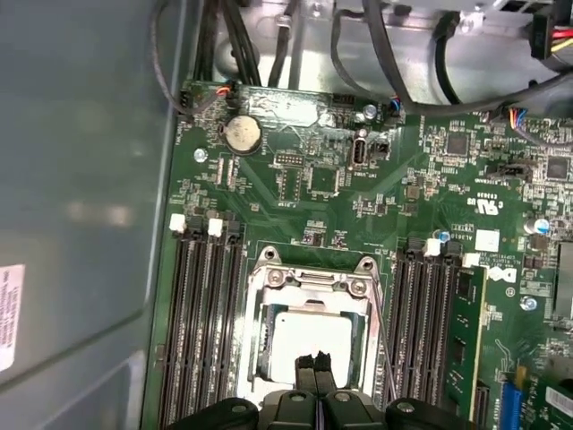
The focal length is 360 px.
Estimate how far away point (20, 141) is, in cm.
9.8
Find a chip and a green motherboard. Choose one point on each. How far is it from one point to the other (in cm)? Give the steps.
Chip: pixel (558, 165), depth ≈ 20.0 cm
Green motherboard: pixel (320, 181), depth ≈ 20.3 cm
Difference in the image plane ≈ 13.6 cm
Depth difference = 20.3 - 20.0 = 0.3 cm
Distance = √(difference in the image plane² + depth difference²) = √(13.6² + 0.3²) = 13.6 cm
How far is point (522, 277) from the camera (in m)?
0.199
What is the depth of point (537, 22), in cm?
16.6
